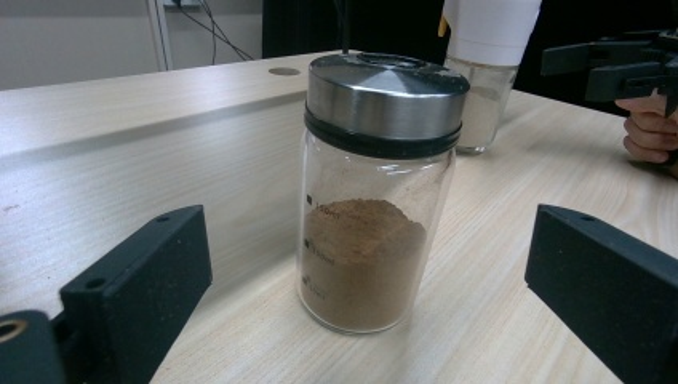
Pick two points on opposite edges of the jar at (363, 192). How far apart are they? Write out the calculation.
Actual span ≈ 5.7 cm
Endpoints: (301, 188), (442, 199)
Span in the image = √((442 - 301)² + (199 - 188)²) = 141 px
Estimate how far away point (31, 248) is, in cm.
17.4
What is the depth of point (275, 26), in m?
1.35
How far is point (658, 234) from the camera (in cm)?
25.6
